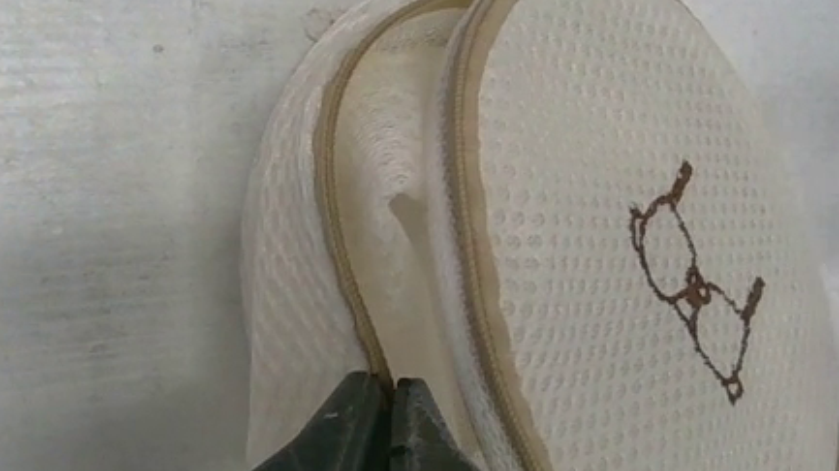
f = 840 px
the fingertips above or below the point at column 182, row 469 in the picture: above
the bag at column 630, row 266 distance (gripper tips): 6 centimeters
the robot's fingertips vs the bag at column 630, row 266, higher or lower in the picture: lower
